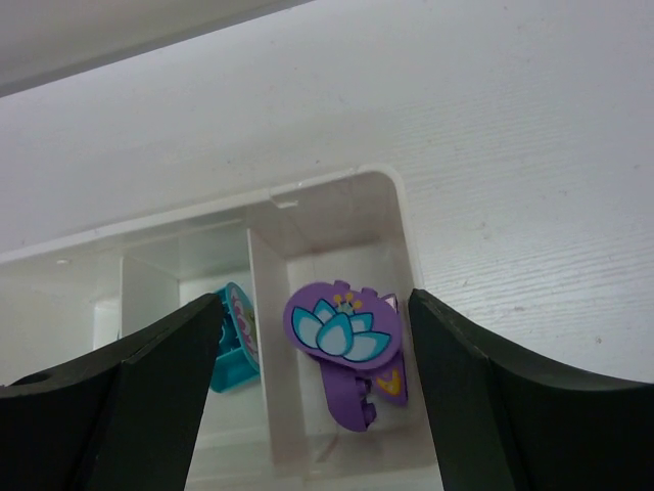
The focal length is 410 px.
1. Where does the purple brick seen at (342, 343) sit, left or right, with respect to the gripper?
right
